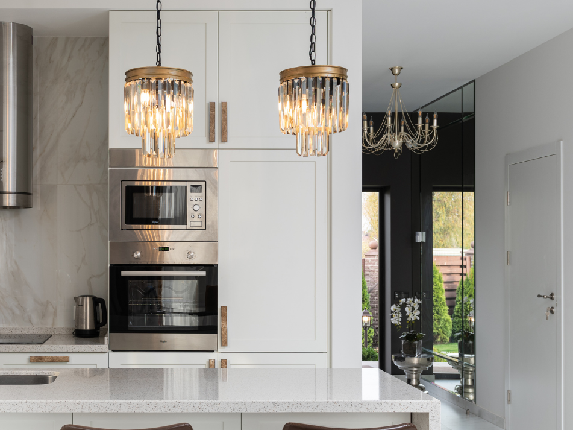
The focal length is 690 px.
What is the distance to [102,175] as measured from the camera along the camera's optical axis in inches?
166

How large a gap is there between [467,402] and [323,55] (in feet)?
11.9

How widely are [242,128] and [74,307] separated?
4.98 feet

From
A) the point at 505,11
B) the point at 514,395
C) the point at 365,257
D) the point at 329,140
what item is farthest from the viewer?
the point at 365,257

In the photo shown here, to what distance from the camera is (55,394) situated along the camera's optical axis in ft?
7.27

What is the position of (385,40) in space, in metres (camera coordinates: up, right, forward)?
(1.17, 0.65, 4.83)

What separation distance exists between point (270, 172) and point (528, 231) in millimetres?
2290

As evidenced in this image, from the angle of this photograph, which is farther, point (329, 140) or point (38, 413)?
point (329, 140)

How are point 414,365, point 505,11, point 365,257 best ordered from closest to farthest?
point 505,11, point 414,365, point 365,257

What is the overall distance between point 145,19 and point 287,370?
2.09 metres

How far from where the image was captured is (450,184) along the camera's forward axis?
21.0 feet

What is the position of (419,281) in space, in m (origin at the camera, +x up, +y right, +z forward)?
(-0.69, 1.35, 7.30)

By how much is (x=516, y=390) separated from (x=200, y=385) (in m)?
3.58

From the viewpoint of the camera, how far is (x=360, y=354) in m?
3.71

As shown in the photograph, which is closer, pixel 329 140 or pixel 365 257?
pixel 329 140

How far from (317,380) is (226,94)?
179cm

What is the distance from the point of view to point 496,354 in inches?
221

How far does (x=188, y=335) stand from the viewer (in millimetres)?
3681

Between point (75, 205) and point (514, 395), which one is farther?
point (514, 395)

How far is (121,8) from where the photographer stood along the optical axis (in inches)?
148

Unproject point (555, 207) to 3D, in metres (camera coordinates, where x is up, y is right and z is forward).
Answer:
(0.04, 1.76, 4.80)

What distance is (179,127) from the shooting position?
2.24 m

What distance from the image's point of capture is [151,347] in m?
3.65
